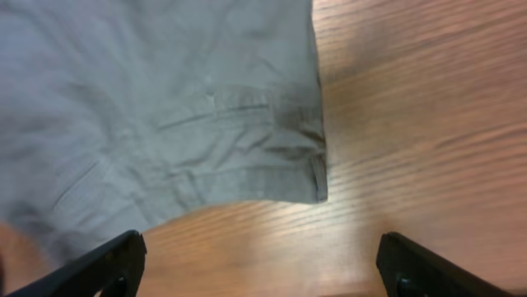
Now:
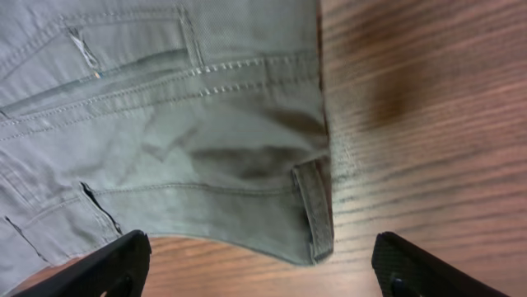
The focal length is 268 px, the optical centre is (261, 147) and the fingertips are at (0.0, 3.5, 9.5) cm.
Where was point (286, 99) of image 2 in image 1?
[308, 126]
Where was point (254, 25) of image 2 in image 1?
[296, 96]
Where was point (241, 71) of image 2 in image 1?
[290, 114]
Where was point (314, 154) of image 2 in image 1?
[318, 150]
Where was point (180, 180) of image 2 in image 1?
[252, 165]
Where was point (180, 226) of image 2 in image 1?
[244, 194]
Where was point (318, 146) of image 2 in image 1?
[320, 147]
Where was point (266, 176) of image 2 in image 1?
[297, 159]
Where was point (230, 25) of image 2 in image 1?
[288, 96]
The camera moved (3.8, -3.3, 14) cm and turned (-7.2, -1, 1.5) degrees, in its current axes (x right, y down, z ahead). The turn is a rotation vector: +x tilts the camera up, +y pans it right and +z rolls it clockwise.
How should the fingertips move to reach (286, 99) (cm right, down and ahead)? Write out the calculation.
In image 1: (308, 126)
Lens distortion: small
Without the rotation = (308, 126) rotated by (7.2, 1, -1.5) degrees = (313, 90)
Disparity in x = 313 - 286 = 27 px
Pixels from centre = 313 - 261 = 52 px
Depth = (focal length * move right - pixels from centre * move ahead) / disparity = (268 * 3.8 - 52 * 14) / 27 = (1018.4 - 728) / 27 = 290.4 / 27 = 10.8 cm
Right of the camera = (x - centre x) * depth / focal length = (286 - 261) * 10.8 / 268 = 1.0 cm
Down from the camera = (y - centre y) * depth / focal length = (99 - 147) * 10.8 / 268 = -1.9 cm
Offset = (right, down, depth) - fingertips = (1.0, -1.9, 10.8) - (0.0, 3.5, 9.5) = (1.0, -5.4, 1.3) cm
Is that point where the fingertips would close? no
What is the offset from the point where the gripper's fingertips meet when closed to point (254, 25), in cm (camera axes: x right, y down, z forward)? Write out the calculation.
In image 1: (296, 96)
Lens distortion: small
Without the rotation = (296, 96) rotated by (7.2, 1, -1.5) degrees = (300, 59)
Disparity in x = 300 - 254 = 46 px
Pixels from centre = 300 - 261 = 39 px
Depth = (focal length * move right - pixels from centre * move ahead) / disparity = (268 * 3.8 - 39 * 14) / 46 = (1018.4 - 546) / 46 = 472.4 / 46 = 10.3 cm
Right of the camera = (x - centre x) * depth / focal length = (254 - 261) * 10.3 / 268 = -0.3 cm
Down from the camera = (y - centre y) * depth / focal length = (25 - 147) * 10.3 / 268 = -4.7 cm
Offset = (right, down, depth) - fingertips = (-0.3, -4.7, 10.3) - (0.0, 3.5, 9.5) = (-0.3, -8.2, 0.8) cm
Is that point where the fingertips would close? no
